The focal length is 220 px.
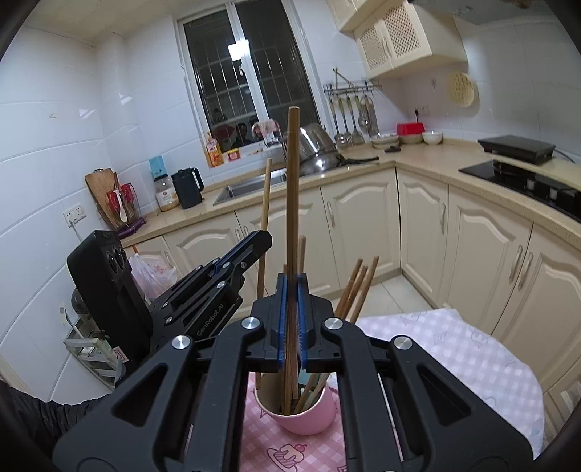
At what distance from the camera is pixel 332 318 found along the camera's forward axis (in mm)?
80

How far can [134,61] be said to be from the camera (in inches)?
40.66

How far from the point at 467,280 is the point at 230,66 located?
1929 millimetres

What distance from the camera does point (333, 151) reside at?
120.9cm

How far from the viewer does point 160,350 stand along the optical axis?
0.058m

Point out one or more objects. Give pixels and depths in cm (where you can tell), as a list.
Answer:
- smooth pink cup [301, 410]
- pink checked cloth [454, 349]: 24.0 cm

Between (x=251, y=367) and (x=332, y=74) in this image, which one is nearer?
(x=251, y=367)

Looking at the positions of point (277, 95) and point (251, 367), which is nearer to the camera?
point (251, 367)

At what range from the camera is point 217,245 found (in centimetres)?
110.1

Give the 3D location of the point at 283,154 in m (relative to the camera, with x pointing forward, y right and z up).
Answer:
(1.524, -0.065, 0.483)

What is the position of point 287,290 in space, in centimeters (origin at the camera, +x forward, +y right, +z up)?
(10.8, -0.3, -3.3)

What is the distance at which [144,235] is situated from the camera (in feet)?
3.358

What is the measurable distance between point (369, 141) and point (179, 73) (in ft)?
4.937

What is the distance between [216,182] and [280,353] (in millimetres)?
1610

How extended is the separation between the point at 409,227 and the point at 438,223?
273mm

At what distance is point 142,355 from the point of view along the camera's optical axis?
9.2cm

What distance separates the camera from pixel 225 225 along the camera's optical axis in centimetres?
107.2

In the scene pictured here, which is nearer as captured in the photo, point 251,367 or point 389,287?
point 251,367
